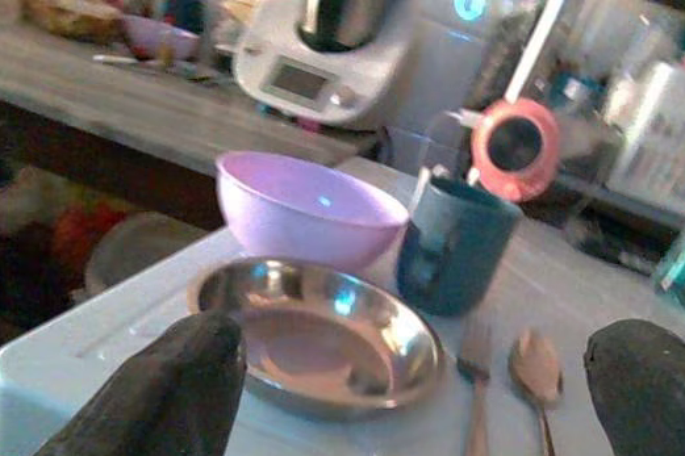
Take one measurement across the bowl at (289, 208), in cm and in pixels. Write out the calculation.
Actual size ≈ 12.5 cm
Edges: (219, 197), (402, 227)
Size in the image = √((402 - 219)² + (227 - 197)²) = 185 px
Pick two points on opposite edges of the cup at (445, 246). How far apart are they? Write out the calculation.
Actual size ≈ 6.9 cm
Edges: (408, 230), (495, 269)
Size in the image = √((495 - 408)² + (269 - 230)²) = 95 px
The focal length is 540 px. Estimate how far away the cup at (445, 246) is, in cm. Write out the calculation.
Depth = focal length · actual size / size in the image = 540 · 6.9 / 95 = 39.2 cm
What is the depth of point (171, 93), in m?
0.81
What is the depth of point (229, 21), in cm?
107.3
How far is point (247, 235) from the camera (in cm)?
35.5
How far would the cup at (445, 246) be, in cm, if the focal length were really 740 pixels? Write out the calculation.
Depth = focal length · actual size / size in the image = 740 · 6.9 / 95 = 53.7 cm
